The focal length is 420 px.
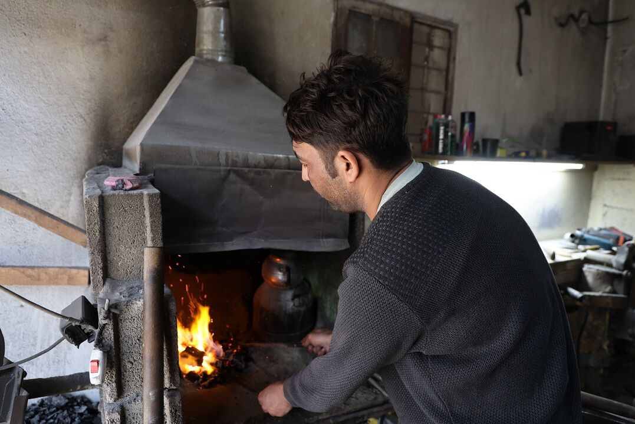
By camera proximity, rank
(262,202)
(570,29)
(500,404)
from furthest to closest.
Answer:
(570,29) → (262,202) → (500,404)

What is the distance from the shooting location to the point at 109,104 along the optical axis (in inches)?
97.3

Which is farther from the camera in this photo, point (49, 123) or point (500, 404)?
point (49, 123)

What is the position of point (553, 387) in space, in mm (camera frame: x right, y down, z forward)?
(654, 487, 1167)

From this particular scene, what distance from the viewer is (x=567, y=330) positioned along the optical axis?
4.33ft

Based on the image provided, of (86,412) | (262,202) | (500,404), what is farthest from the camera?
(86,412)

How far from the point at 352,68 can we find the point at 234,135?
91 cm

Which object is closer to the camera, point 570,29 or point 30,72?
point 30,72

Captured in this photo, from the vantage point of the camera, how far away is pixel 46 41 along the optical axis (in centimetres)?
227

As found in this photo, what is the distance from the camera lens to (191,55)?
2680mm

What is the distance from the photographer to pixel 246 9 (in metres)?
2.78

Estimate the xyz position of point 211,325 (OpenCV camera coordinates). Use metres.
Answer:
(-0.72, 0.77, 2.86)

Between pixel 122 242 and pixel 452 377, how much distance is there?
1.24m

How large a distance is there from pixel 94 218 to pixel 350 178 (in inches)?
37.3

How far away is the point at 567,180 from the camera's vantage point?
4863 mm

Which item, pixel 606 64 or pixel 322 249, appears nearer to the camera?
pixel 322 249

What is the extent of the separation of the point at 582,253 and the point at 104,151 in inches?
171

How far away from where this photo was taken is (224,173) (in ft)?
6.25

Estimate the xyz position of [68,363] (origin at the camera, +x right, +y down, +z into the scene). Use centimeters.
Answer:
(-154, 94, 261)

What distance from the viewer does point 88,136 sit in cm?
244

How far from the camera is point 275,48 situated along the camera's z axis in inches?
115

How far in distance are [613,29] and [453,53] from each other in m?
2.62

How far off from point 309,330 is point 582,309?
259cm
